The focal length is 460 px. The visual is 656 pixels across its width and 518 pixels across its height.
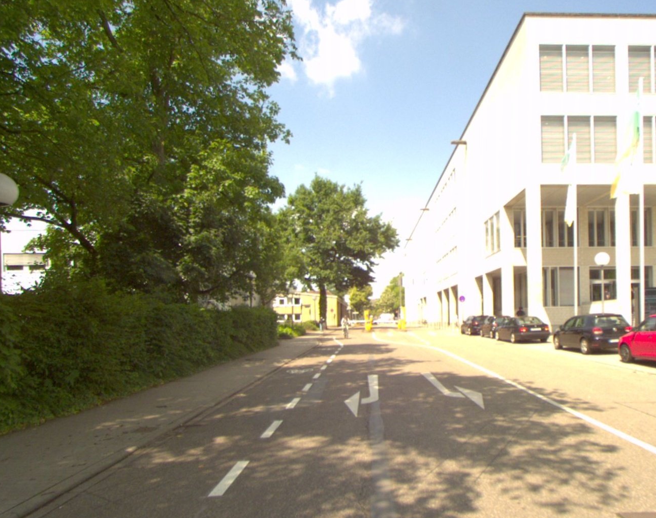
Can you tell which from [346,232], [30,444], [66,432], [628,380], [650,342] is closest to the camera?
[30,444]

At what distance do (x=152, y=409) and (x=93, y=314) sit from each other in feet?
6.69

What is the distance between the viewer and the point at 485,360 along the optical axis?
49.2 feet

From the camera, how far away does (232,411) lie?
28.9 ft

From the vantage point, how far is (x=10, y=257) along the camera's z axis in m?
36.7

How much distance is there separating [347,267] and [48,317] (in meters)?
51.0

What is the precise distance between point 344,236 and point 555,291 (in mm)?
25427

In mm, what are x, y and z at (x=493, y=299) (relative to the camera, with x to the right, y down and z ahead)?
(13740, 3255, 36277)

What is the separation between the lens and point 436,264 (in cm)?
6378

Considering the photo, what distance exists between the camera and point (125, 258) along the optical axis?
53.6 ft

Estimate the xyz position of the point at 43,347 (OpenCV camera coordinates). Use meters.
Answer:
(-4.32, 1.42, 7.83)

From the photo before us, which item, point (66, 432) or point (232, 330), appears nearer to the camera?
point (66, 432)

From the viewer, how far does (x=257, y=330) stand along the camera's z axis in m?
21.4

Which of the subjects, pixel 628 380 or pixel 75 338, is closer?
pixel 75 338

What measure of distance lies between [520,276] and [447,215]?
1960cm

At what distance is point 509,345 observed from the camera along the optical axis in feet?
71.8

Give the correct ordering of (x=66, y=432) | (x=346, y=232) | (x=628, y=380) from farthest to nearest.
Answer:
(x=346, y=232), (x=628, y=380), (x=66, y=432)

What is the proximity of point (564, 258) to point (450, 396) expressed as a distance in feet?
86.7

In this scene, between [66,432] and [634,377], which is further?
[634,377]

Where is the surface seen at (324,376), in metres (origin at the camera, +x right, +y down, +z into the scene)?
(-0.03, 3.35, 13.04)

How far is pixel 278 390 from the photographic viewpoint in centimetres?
1093

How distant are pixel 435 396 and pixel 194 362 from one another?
24.6 feet

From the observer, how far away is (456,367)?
525 inches
